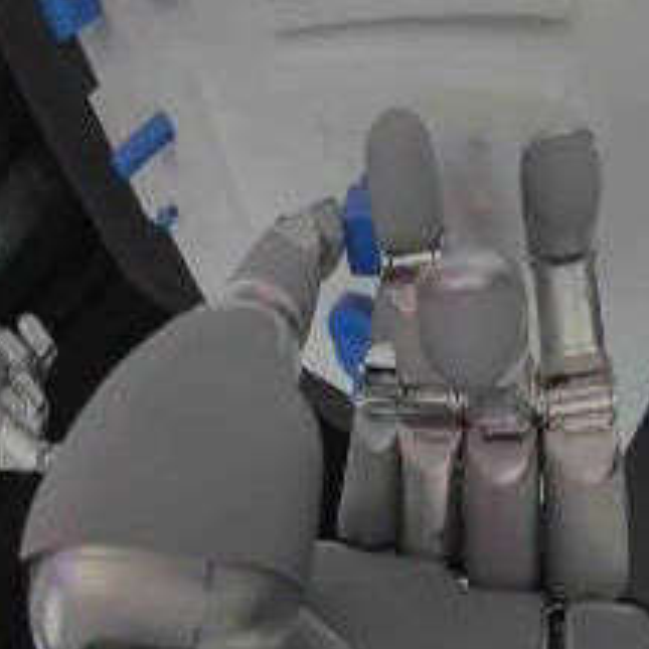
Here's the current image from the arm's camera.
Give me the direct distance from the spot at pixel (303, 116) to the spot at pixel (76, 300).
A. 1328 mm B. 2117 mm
A. 1328 mm
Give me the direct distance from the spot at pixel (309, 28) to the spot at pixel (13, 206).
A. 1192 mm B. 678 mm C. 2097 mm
A. 1192 mm
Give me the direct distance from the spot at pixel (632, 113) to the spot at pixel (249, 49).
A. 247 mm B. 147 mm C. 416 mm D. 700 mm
B. 147 mm
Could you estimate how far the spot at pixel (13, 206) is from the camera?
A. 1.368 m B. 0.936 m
B. 0.936 m
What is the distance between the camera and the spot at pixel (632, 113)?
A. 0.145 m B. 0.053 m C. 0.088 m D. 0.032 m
C. 0.088 m
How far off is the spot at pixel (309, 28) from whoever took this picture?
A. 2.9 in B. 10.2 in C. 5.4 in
C. 5.4 in
